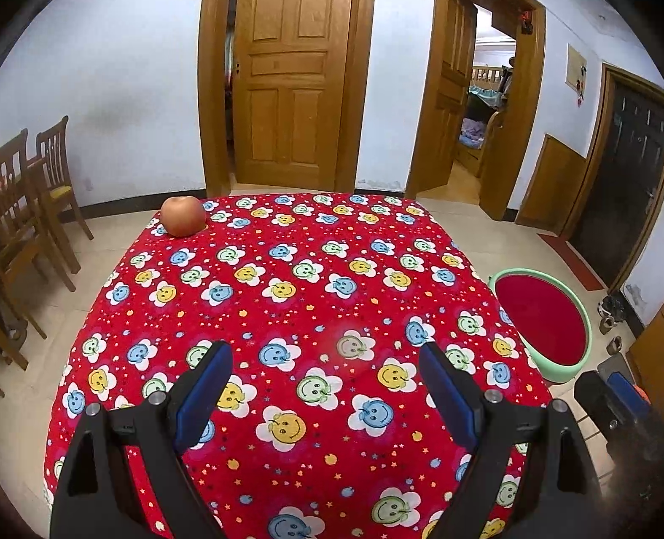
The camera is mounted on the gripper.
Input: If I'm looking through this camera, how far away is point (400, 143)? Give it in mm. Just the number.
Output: 1443
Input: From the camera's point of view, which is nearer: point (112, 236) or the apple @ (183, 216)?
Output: apple @ (183, 216)
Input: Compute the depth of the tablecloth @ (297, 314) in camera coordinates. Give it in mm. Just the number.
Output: 268
